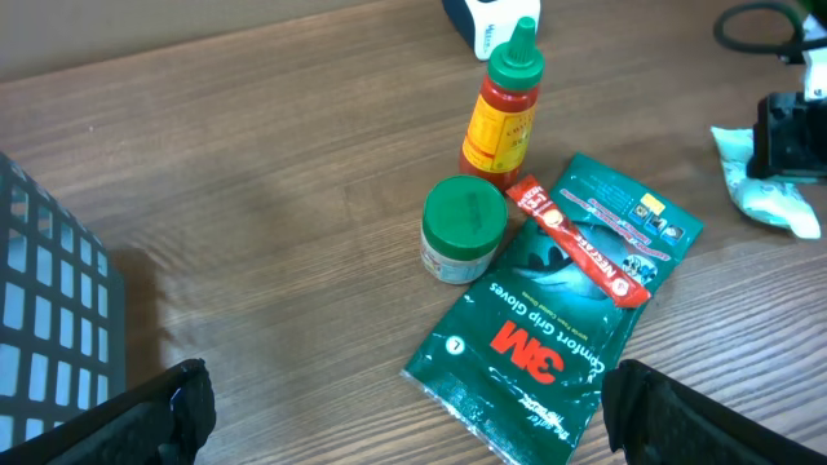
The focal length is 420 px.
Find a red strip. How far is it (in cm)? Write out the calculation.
Pixel: (622, 288)
Endpoints: (518, 184), (639, 305)
Size in the image = sqrt((639 - 518)^2 + (305 - 184)^2) = 171 px
Real size: about 15.3 cm
Distance from the camera = focal length * real size / size in the image = 420 * 15.3 / 171 = 37.6 cm
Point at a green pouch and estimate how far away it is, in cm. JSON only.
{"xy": [512, 361], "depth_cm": 34.2}
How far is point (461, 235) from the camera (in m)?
0.318
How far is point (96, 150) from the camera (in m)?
0.458
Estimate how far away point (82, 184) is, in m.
0.438
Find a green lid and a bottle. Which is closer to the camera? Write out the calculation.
Green lid: at (467, 212), depth: about 32.7 cm
Bottle: at (492, 153), depth: about 36.6 cm
Depths: 32.7 < 36.6
Answer: green lid
